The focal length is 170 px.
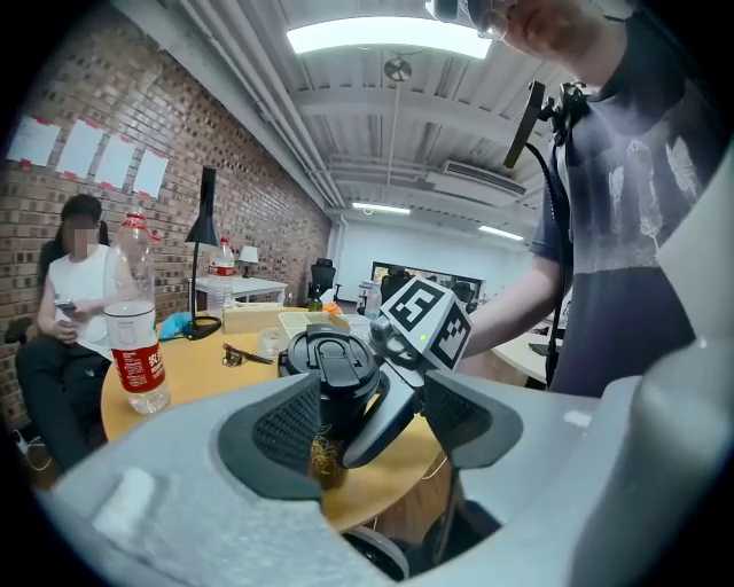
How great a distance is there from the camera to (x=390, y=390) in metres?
0.140

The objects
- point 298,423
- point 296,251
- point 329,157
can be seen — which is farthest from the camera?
point 296,251

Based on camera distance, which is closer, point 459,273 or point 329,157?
point 329,157

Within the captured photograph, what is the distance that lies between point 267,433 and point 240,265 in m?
2.304

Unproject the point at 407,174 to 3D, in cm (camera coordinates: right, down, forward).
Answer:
(67.8, -202.1, 266.3)

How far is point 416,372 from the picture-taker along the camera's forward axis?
15.1cm

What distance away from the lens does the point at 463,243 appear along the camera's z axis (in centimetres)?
449.3

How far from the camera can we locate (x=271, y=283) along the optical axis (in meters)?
1.747

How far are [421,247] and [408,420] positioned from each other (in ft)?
16.185

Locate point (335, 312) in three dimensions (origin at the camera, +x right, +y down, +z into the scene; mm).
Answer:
(-157, 105, 801)

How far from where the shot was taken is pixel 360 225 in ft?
15.734

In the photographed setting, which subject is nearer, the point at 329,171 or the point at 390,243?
the point at 329,171

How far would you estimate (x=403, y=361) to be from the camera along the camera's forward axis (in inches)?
6.24

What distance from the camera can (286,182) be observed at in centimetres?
236.5

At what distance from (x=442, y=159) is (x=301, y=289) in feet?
12.300

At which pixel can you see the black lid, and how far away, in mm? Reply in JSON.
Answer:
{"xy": [330, 353], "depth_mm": 133}

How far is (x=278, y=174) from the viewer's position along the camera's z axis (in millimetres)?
2095

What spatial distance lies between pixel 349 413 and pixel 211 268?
781 mm
